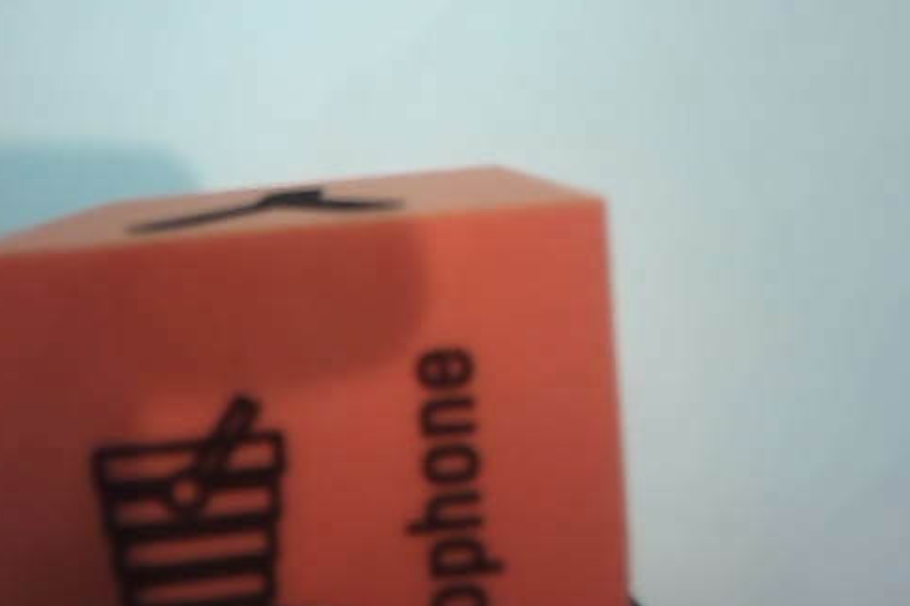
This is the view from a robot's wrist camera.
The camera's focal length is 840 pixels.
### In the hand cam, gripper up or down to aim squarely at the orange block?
Up, in its own frame.

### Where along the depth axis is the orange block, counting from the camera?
Roughly 67 millimetres from the viewpoint.

